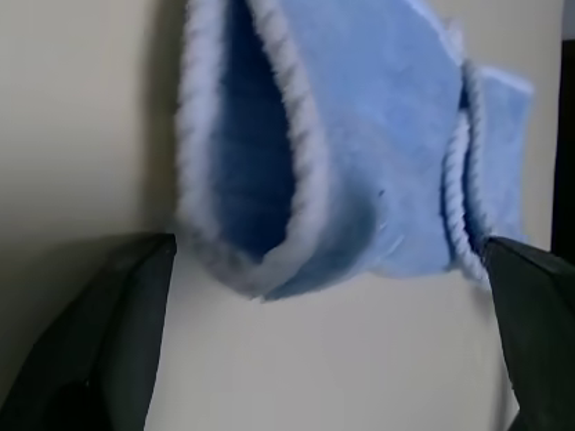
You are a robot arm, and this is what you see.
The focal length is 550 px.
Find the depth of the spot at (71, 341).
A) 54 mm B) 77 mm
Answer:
B) 77 mm
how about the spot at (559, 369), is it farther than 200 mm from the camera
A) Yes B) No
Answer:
B) No
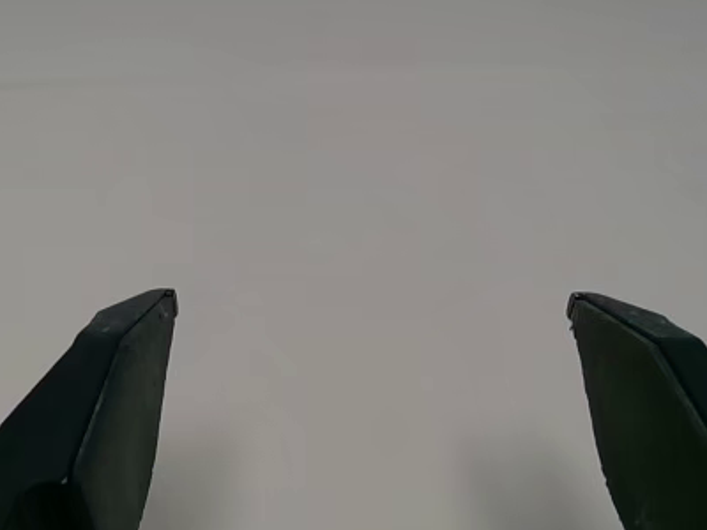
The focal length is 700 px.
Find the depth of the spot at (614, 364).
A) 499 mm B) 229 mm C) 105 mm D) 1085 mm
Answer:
C) 105 mm
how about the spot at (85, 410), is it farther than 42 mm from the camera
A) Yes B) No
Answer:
A) Yes
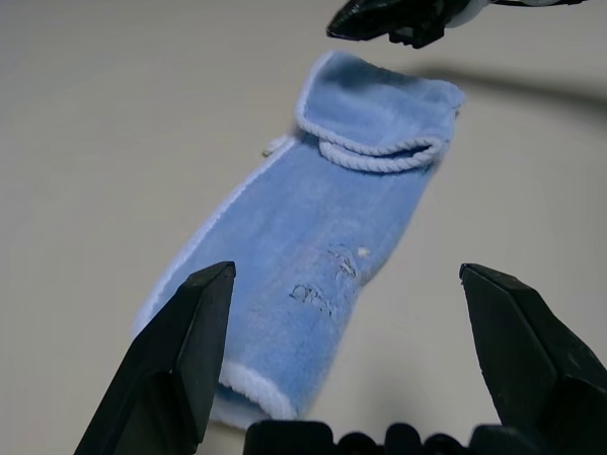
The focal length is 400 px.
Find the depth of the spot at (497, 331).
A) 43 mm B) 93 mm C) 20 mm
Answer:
B) 93 mm
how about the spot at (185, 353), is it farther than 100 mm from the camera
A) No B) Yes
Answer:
A) No
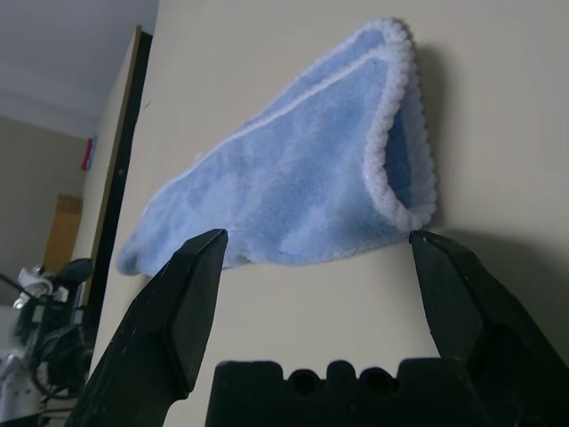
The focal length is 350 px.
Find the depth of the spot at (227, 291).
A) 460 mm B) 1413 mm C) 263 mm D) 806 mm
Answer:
C) 263 mm
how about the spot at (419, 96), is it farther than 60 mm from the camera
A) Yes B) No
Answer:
A) Yes
